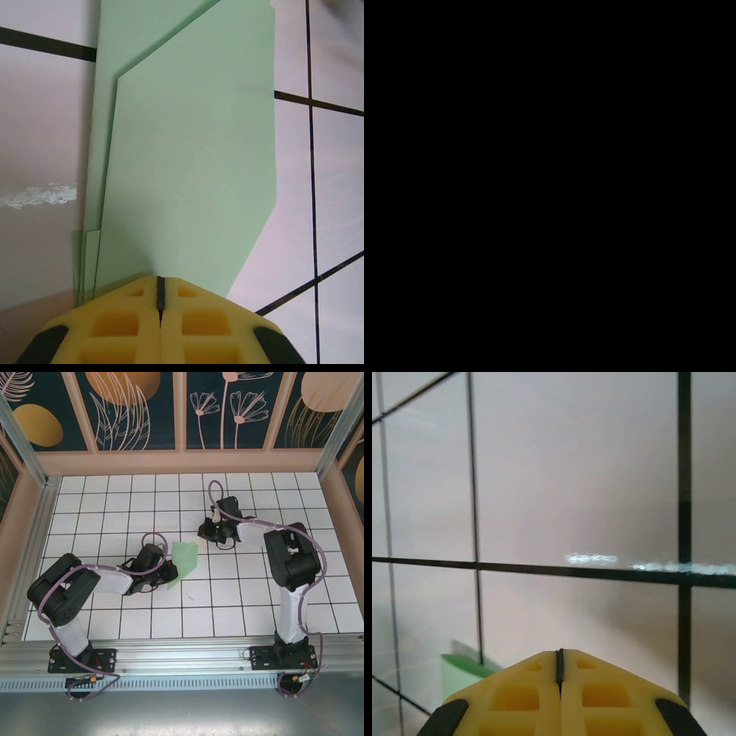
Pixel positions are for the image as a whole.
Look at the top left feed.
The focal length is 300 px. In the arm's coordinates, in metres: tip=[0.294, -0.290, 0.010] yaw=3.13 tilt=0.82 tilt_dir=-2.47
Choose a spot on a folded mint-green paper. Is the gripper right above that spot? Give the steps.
Folded mint-green paper: pixel (188, 174)
Where the gripper would land: (151, 289)
Offset right in the image: about 0.016 m
Offset up in the image: about 0.038 m
Image right, in the arm's axes = (cos(yaw), sin(yaw)) = (cos(3.13), sin(3.13)) = (-1.000, 0.012)
Image up, in the arm's axes = (-sin(yaw), cos(yaw)) = (-0.012, -1.000)
Move = offset right * image right + offset up * image up = 0.016 * (-1.000, 0.012) + 0.038 * (-0.012, -1.000) = (-0.016, -0.038) m
Target = tip + move = (0.294, -0.290) + (-0.016, -0.038) = (0.278, -0.328) m
Distance to move = sqrt((-0.016)^2 + (-0.038)^2) = 0.041 m
Lined up (within 0.02 m)? 0.041 >= 0.02, so no
